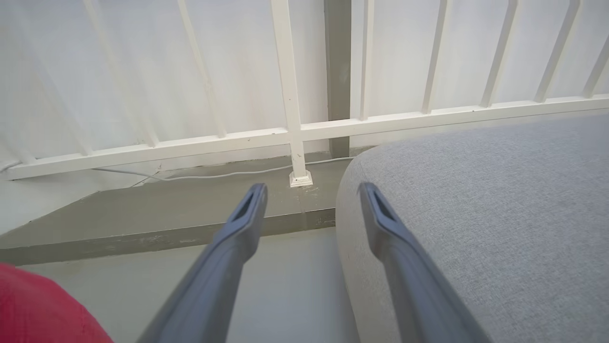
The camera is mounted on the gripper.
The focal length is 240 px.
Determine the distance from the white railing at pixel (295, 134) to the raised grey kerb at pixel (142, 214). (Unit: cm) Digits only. 51.6
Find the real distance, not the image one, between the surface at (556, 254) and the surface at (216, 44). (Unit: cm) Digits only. 86.7
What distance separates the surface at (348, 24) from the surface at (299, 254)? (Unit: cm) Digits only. 66.9
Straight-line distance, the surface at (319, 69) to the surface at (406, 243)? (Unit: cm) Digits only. 82.8
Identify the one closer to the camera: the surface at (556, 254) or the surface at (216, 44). surface at (556, 254)
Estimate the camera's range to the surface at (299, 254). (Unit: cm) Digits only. 60.8
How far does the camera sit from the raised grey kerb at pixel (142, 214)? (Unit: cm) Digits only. 68.9
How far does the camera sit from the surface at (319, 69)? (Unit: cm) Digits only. 81.2
